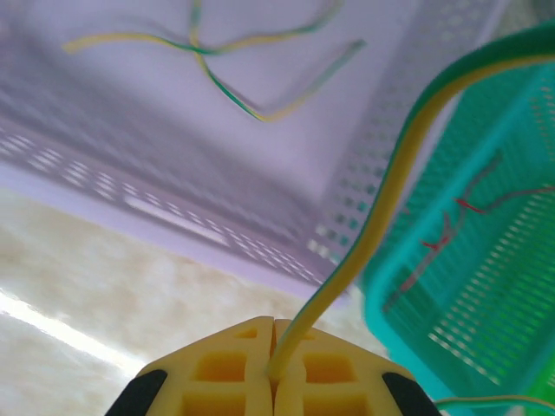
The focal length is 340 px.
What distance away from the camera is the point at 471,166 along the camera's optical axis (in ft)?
0.734

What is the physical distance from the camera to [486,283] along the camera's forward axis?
0.397 m

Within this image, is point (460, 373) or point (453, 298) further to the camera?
point (453, 298)

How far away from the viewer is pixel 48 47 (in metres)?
0.195

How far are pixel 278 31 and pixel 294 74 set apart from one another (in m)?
0.033

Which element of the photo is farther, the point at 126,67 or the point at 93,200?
the point at 126,67

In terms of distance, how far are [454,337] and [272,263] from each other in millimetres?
286

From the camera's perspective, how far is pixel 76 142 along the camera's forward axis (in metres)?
0.212

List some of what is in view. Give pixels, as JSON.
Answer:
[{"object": "yellow-green cable", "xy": [386, 199]}]

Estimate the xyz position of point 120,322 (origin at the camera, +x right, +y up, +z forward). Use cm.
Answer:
(-11.2, -8.3, 25.2)

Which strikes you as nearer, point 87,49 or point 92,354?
point 87,49

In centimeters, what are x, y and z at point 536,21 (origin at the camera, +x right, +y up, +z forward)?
(24.7, 17.7, 31.6)

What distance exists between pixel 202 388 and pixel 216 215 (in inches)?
8.22

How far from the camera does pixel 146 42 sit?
8.52 inches

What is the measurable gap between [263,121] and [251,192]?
56 mm

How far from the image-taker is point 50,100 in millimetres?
201

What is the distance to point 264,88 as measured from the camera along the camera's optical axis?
257mm

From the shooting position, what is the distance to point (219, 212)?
265 mm
